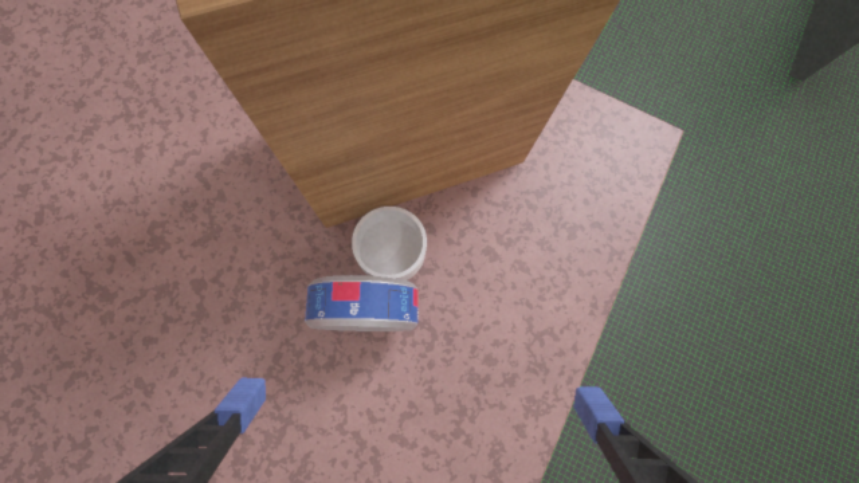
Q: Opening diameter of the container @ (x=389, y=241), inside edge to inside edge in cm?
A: Roughly 5.6 centimetres.
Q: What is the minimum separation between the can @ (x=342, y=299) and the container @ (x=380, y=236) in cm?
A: Roughly 0.6 centimetres.
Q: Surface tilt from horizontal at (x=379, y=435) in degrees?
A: Roughly 0°.
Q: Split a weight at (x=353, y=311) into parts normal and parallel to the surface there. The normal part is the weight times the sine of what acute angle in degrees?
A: Roughly 88°.
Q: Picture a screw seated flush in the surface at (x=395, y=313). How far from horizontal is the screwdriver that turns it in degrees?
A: Roughly 51°.
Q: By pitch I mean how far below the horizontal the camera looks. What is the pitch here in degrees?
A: Roughly 76°.
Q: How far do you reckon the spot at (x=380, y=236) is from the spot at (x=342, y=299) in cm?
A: Roughly 10.6 centimetres.
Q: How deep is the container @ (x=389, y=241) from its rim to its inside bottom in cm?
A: Roughly 2.7 centimetres.
